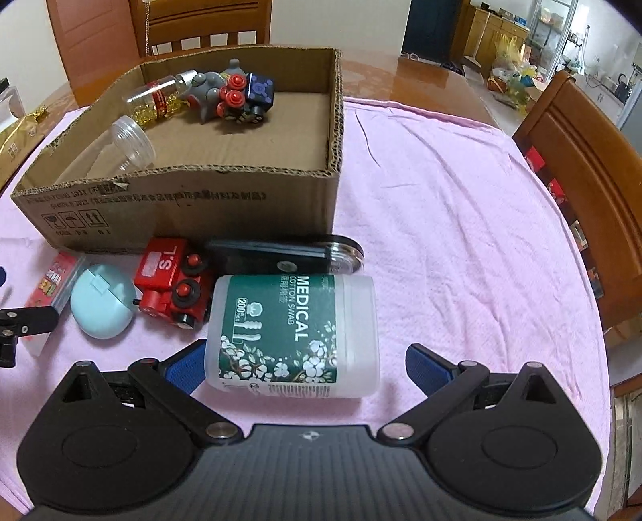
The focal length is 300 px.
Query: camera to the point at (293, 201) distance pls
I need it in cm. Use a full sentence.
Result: The camera's distance to the point at (293, 201) comes out to 15.1 centimetres.
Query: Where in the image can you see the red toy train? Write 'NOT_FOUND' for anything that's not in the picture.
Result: (173, 280)
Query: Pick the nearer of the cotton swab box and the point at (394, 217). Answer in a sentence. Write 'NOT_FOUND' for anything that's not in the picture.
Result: Between the cotton swab box and the point at (394, 217), the one closer to the camera is the cotton swab box.
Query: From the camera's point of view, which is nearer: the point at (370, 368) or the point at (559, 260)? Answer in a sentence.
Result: Depth-wise, of the point at (370, 368) and the point at (559, 260), the nearer is the point at (370, 368).
